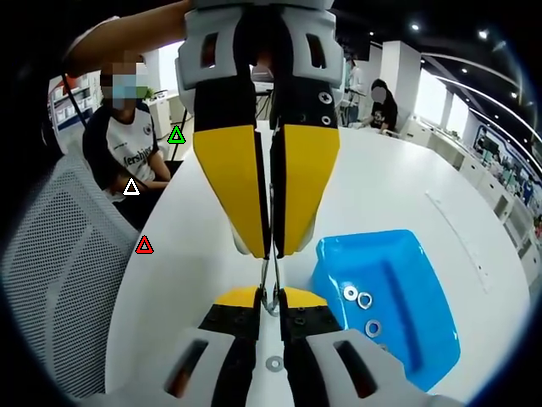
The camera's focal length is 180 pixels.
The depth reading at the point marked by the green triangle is two hundred seventy-five centimetres.
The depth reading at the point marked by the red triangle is nineteen centimetres.
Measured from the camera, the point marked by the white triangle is fifty-five centimetres away.
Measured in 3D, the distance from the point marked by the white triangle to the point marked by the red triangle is fifty-six centimetres.
